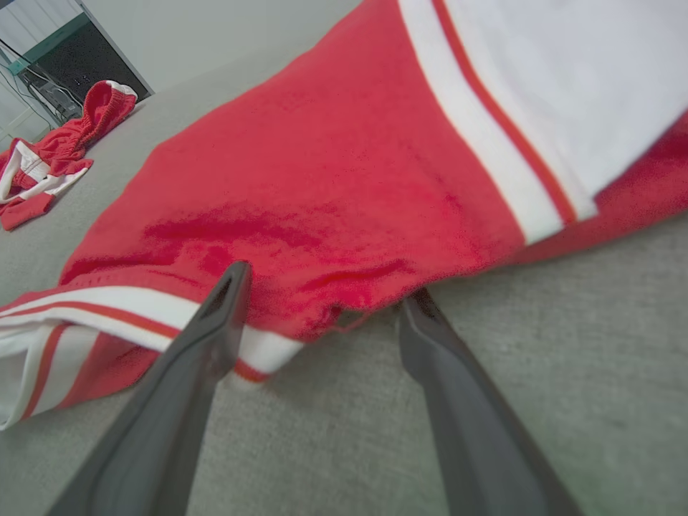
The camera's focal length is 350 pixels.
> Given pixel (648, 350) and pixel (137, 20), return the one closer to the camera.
pixel (648, 350)
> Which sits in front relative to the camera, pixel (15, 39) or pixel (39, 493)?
pixel (39, 493)
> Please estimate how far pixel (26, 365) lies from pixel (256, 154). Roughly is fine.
12 centimeters
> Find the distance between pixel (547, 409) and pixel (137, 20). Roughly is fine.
106 centimeters
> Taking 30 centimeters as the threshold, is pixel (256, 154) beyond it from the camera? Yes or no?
no
